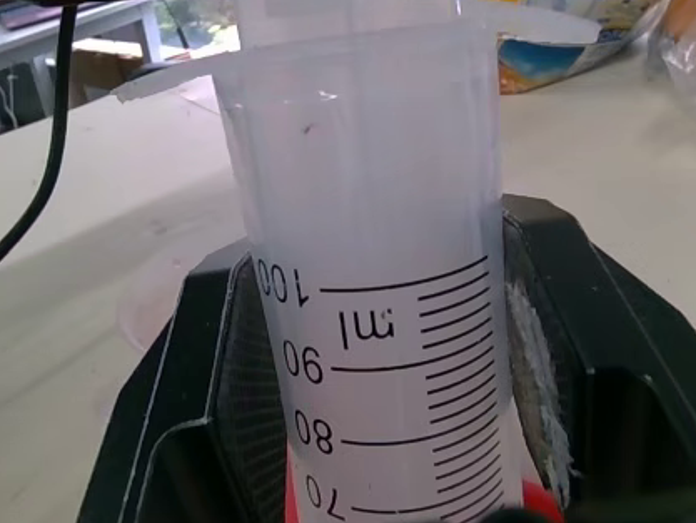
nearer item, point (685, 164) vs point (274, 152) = Point (274, 152).
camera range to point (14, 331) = 29 cm.
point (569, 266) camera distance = 7 cm.
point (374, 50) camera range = 7 cm.
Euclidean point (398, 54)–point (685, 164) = 34 cm.
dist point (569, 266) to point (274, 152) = 4 cm.
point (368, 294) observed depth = 8 cm.
